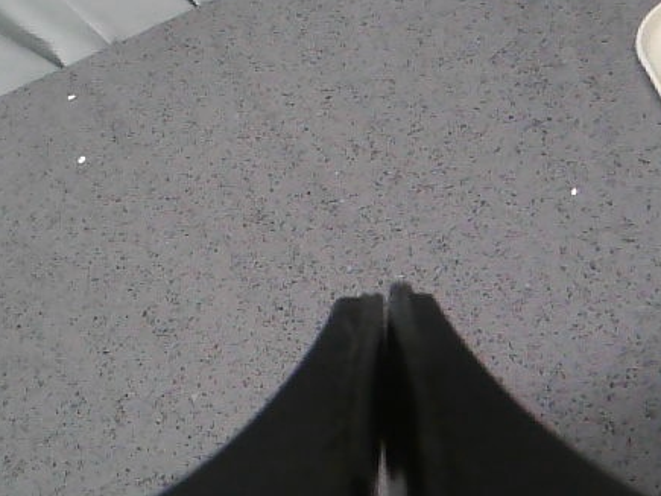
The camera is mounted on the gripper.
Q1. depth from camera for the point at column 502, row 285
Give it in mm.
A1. 415 millimetres

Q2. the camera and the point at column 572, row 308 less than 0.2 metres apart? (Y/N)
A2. N

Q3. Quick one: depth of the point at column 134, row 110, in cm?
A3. 61.4 centimetres

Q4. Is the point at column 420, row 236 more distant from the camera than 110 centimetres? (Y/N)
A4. N

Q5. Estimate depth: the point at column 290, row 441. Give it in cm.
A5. 7.8 centimetres

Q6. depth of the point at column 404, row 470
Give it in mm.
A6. 95 millimetres

